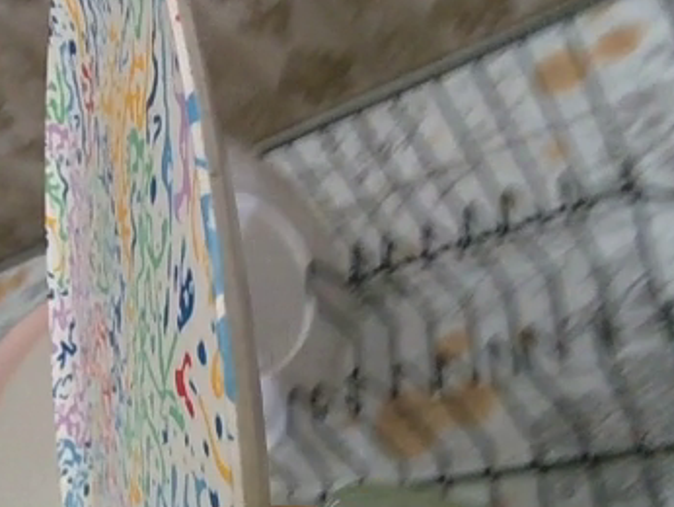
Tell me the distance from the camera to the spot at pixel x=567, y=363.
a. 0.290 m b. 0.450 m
b.
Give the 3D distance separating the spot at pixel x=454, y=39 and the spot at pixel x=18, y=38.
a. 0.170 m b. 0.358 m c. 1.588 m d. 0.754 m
b.
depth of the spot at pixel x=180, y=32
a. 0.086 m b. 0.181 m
a.
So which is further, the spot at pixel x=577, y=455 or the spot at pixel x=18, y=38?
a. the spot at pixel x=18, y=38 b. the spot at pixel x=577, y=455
a.
